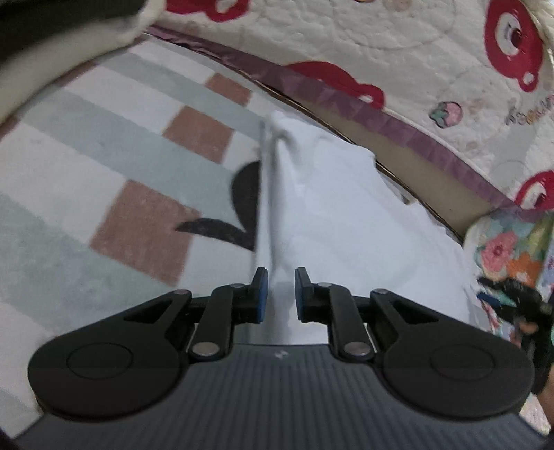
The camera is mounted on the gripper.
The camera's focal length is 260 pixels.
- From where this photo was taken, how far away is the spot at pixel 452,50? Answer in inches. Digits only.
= 13
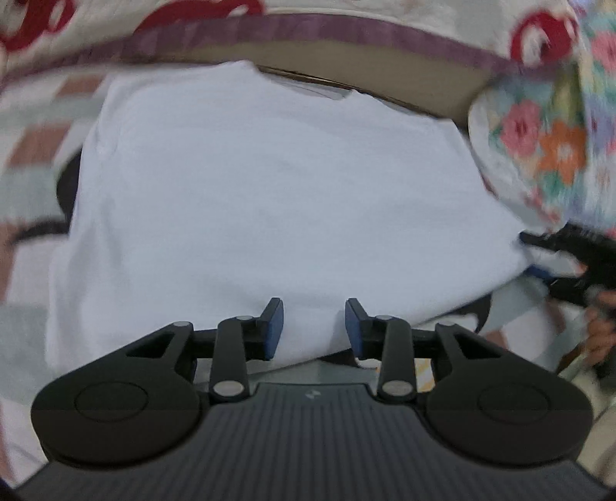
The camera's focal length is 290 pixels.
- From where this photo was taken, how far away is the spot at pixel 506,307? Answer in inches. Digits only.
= 10
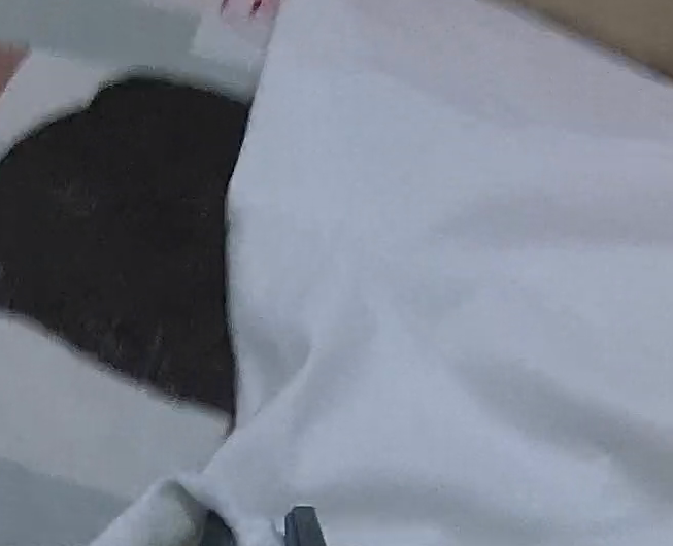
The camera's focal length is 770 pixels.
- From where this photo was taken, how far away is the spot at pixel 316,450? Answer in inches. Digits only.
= 9
